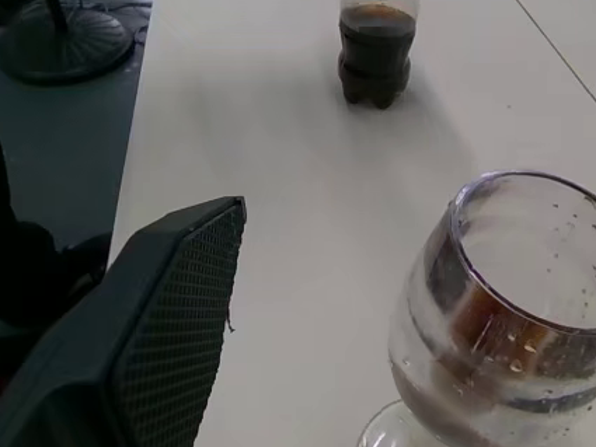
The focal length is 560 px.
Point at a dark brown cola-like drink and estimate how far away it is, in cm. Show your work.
Position in the image: (376, 31)
Opposite edges: (342, 50), (409, 60)
Size in the image = sqrt((409 - 342)^2 + (60 - 50)^2) = 68 px
True size ≈ 5.1 cm
Depth = focal length * true size / size in the image = 560 * 5.1 / 68 = 42.0 cm
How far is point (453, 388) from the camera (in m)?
0.159
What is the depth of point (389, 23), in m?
0.397
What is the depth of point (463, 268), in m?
0.150
